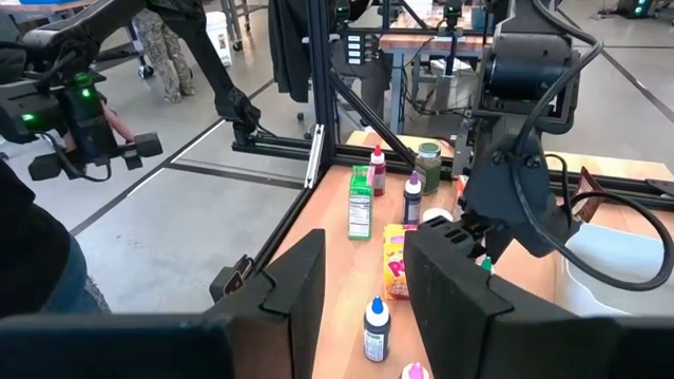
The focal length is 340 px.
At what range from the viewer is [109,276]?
67.78 inches

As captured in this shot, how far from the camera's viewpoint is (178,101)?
11.683 ft

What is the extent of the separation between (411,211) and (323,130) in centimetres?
29.8

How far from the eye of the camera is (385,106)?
240.1 centimetres

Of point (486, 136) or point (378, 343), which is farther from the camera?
point (378, 343)

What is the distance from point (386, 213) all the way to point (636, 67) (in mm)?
4463

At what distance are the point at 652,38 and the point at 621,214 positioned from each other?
5.421m

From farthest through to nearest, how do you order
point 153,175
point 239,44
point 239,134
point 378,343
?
point 239,44 > point 153,175 > point 239,134 > point 378,343

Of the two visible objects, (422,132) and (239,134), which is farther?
(422,132)

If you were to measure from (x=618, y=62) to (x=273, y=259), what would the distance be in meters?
4.761

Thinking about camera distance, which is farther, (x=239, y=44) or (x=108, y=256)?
(x=239, y=44)

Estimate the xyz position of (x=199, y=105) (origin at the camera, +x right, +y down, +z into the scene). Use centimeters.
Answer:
(-139.0, -85.7, 345.3)

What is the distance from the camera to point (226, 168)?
246.4 cm

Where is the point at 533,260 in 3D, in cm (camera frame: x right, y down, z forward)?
(33.7, 12.1, 58.7)

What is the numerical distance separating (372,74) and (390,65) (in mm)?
118

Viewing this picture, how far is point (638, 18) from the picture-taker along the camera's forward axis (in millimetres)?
5094

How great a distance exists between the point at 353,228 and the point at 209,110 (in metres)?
3.114

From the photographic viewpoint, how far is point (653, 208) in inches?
26.08

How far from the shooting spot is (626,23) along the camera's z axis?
498.1 cm

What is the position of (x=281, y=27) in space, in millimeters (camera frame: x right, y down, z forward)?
(-355, -1026, 2158)

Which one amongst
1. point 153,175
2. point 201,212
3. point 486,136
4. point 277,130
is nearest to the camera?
point 486,136

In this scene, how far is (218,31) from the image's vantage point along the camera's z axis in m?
3.819

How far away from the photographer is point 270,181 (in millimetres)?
2307
